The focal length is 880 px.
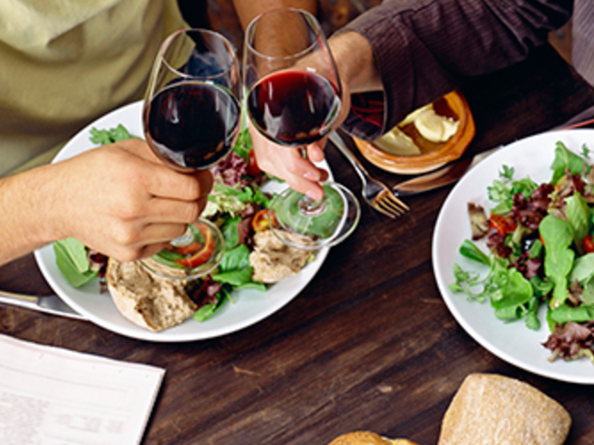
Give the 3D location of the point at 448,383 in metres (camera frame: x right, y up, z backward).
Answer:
(0.22, -0.23, -1.24)

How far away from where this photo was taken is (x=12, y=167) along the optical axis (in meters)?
1.76

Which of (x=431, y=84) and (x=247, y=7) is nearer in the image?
(x=431, y=84)

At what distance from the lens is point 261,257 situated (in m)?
1.33

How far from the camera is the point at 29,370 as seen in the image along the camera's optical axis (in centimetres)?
133

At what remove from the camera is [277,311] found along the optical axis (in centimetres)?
136

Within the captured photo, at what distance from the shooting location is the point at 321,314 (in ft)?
4.40

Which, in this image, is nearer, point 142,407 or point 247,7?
point 142,407

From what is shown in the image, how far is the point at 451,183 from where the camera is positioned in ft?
4.75

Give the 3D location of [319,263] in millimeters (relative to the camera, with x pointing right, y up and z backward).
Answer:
(35, -64, -1358)

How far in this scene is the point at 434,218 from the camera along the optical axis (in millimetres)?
1419

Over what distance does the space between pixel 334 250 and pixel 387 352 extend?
20 cm

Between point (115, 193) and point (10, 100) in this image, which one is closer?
point (115, 193)

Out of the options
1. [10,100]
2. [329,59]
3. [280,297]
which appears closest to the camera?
[329,59]

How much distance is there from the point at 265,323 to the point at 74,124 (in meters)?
0.70

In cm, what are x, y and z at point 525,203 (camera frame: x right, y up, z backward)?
(35, 3, -134)

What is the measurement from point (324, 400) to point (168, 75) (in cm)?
51

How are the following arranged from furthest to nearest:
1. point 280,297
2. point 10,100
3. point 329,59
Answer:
1. point 10,100
2. point 280,297
3. point 329,59

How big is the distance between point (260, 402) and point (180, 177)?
35 centimetres

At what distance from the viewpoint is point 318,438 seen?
4.00 ft

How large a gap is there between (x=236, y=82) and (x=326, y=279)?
402 millimetres

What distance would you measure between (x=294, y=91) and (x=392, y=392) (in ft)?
1.48

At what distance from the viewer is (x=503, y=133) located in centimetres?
150
